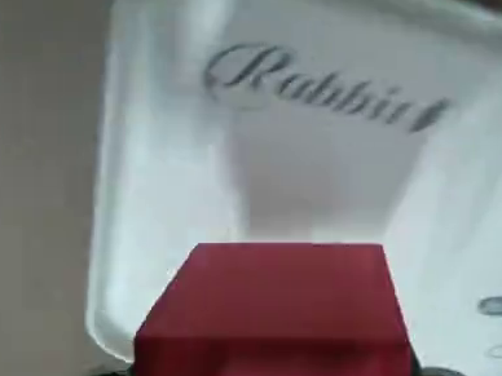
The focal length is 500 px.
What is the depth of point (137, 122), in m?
0.184
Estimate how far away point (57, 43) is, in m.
0.165
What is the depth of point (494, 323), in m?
0.273
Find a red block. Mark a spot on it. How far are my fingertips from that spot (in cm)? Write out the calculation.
Where the fingertips would meet: pixel (287, 335), depth ≈ 15.6 cm
Red block: pixel (273, 346), depth ≈ 10.4 cm
Ahead = object depth − fingertip depth = 10.4 − 15.6 = -5.2 cm
Right of the fingertips ≈ 0.0 cm
Down from the fingertips ≈ -1.5 cm
Total distance = √(ahead² + right² + down²) = √((-5.2)² + 0.0² + (-1.5)²) = 5.4 cm
